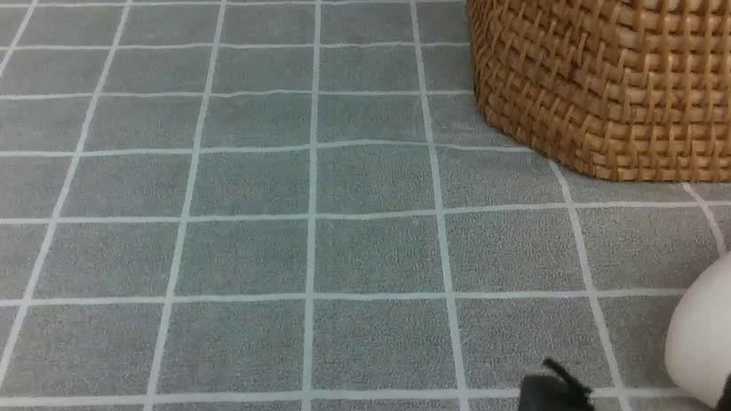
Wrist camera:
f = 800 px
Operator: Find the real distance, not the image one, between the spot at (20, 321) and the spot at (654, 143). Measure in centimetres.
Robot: 22.6 cm.
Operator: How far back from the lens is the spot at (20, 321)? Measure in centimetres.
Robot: 25.4 cm.
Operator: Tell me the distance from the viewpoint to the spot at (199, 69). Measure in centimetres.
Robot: 36.3 cm.
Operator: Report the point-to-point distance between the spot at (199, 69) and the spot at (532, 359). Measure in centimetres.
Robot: 20.3 cm.
